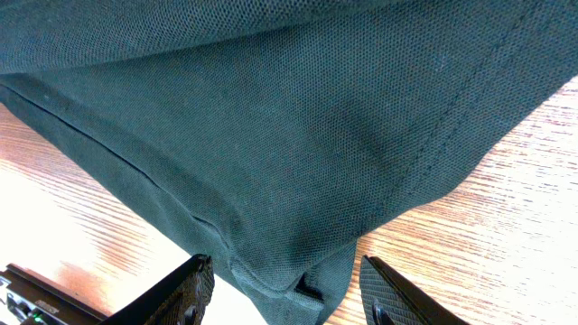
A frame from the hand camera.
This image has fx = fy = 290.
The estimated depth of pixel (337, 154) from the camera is 11.0 centimeters.
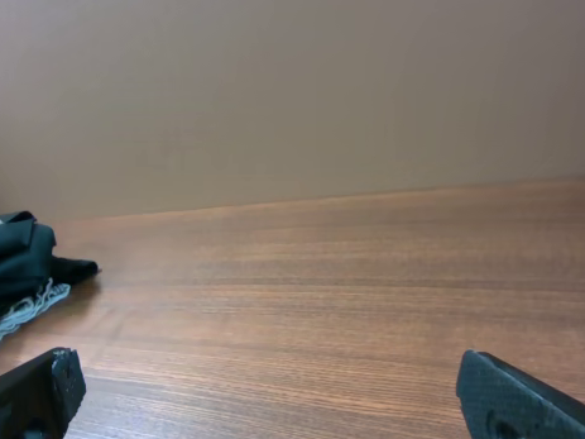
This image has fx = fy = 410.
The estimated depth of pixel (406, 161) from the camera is 58.7 centimeters.
